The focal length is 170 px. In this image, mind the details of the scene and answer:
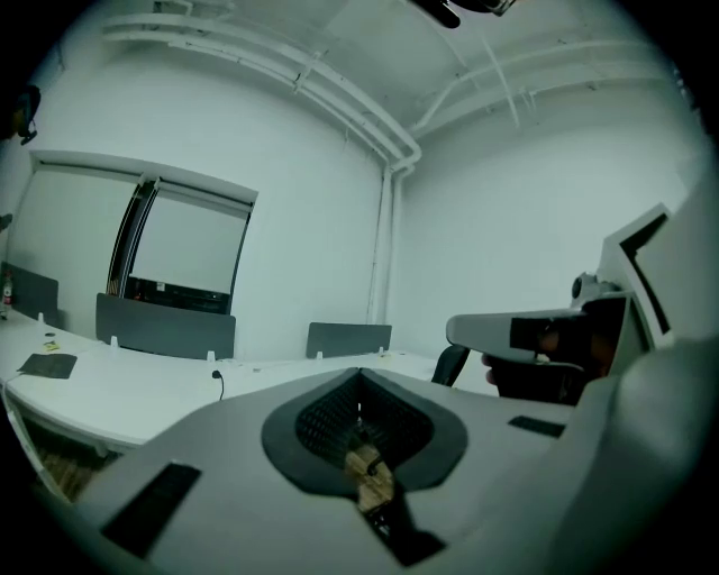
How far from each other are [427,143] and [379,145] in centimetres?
78.0

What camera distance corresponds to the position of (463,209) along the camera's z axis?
1.364 meters

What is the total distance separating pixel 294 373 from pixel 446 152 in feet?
8.349

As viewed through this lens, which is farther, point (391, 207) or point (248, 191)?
point (391, 207)

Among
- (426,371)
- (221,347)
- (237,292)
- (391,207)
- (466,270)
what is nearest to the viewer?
(221,347)

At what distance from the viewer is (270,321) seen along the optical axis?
99.2 centimetres

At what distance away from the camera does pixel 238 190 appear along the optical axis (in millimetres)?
872

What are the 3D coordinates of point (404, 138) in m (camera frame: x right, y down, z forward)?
(0.460, -1.485, 1.337)

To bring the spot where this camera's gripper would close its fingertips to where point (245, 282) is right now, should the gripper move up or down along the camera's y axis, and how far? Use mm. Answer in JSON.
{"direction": "up", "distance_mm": 84}

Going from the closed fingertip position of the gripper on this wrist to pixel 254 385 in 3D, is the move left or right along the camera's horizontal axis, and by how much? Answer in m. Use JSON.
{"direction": "left", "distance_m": 0.449}

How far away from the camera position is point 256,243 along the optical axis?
3.060 feet

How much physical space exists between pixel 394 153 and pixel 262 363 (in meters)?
2.194

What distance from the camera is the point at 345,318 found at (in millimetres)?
1386

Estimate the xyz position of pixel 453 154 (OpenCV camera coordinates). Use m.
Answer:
(1.061, -1.500, 1.470)

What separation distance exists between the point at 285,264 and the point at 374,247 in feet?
2.878

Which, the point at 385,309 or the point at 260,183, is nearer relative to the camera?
the point at 260,183

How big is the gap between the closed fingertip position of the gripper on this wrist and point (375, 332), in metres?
1.347

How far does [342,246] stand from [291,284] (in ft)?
1.727

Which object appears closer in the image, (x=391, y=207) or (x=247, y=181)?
(x=247, y=181)

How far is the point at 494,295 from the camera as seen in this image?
1.114 meters

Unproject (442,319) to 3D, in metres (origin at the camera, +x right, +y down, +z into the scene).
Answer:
(0.727, 0.278, 1.382)

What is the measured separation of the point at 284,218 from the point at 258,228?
0.195 m

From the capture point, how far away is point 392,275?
65.92 inches

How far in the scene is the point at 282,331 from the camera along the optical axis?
1.043 m

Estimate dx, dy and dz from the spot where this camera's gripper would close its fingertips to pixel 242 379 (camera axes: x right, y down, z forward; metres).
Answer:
(-0.528, 0.356, 0.508)

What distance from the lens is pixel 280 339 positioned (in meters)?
1.031

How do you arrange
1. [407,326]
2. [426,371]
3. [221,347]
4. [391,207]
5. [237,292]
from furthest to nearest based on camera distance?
[391,207] → [407,326] → [426,371] → [237,292] → [221,347]
